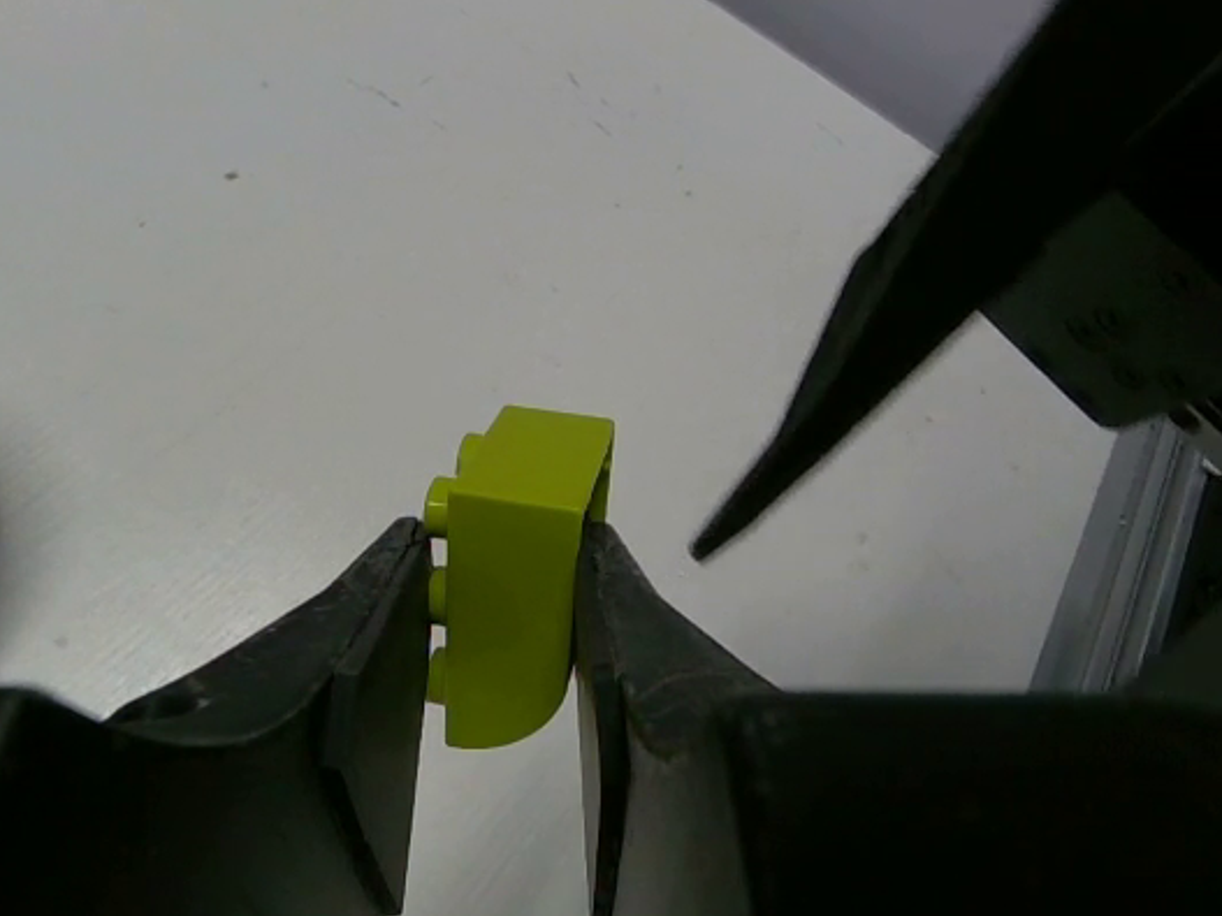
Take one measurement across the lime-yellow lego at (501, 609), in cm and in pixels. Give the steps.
True size ≈ 5.4 cm
Edge pixels: (485, 745), (527, 409)
Size in the image = sqrt((527 - 485)^2 + (745 - 409)^2) = 339 px
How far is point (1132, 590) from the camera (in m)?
0.495
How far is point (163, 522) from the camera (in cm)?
37.8
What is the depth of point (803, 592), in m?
0.444
